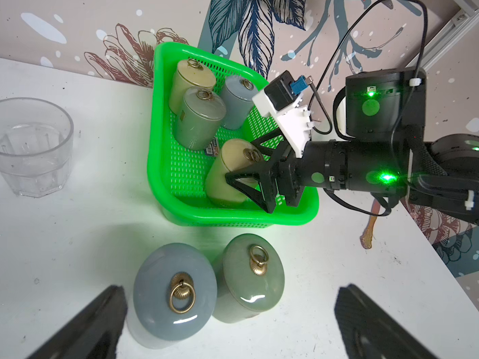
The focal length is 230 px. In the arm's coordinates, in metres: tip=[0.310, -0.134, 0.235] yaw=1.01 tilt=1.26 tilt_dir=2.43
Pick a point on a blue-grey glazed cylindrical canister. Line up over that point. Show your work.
Blue-grey glazed cylindrical canister: pixel (172, 303)
Going straight down, the gripper lands at: (146, 357)
Offset right in the picture ≈ 0.000 m
Offset up in the picture ≈ 0.026 m
Picture right, in the arm's axes = (cos(yaw), sin(yaw)) = (cos(1.01), sin(1.01)) = (0.532, 0.847)
Picture up, in the arm's axes = (-sin(yaw), cos(yaw)) = (-0.847, 0.532)
Move = offset right · picture right + offset up · picture up = 0.000 · (0.532, 0.847) + 0.026 · (-0.847, 0.532) = (-0.022, 0.014) m
New position = tip + move = (0.310, -0.134) + (-0.022, 0.014) = (0.288, -0.120) m
Length of the move = √((-0.022)² + 0.014²) = 0.026 m
Lined up before moving (within 0.02 m)? 0.026 ≥ 0.02, so no
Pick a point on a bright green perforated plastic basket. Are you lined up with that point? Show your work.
Bright green perforated plastic basket: pixel (178, 166)
Going straight down, the gripper lands at: (146, 357)
Offset right in the picture ≈ -0.006 m (measured parallel to the ground, though from here the point appears right of the landing spot)
Offset up in the picture ≈ 0.250 m
Picture right, in the arm's axes = (cos(yaw), sin(yaw)) = (cos(1.01), sin(1.01)) = (0.532, 0.847)
Picture up, in the arm's axes = (-sin(yaw), cos(yaw)) = (-0.847, 0.532)
Move = offset right · picture right + offset up · picture up = -0.006 · (0.532, 0.847) + 0.250 · (-0.847, 0.532) = (-0.215, 0.128) m
New position = tip + move = (0.310, -0.134) + (-0.215, 0.128) = (0.095, -0.006) m
Length of the move = √((-0.215)² + 0.128²) = 0.250 m
Lined up (within 0.02 m)? 0.250 ≥ 0.02, so no
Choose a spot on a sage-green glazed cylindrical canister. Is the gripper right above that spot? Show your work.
Sage-green glazed cylindrical canister: pixel (248, 268)
Going straight down, the gripper lands at: (146, 357)
Offset right in the picture ≈ 0.078 m
Offset up in the picture ≈ 0.066 m
Picture right, in the arm's axes = (cos(yaw), sin(yaw)) = (cos(1.01), sin(1.01)) = (0.532, 0.847)
Picture up, in the arm's axes = (-sin(yaw), cos(yaw)) = (-0.847, 0.532)
Move = offset right · picture right + offset up · picture up = 0.078 · (0.532, 0.847) + 0.066 · (-0.847, 0.532) = (-0.014, 0.101) m
New position = tip + move = (0.310, -0.134) + (-0.014, 0.101) = (0.296, -0.033) m
Length of the move = √((-0.014)² + 0.101²) = 0.102 m
Lined up (within 0.02 m)? 0.102 ≥ 0.02, so no
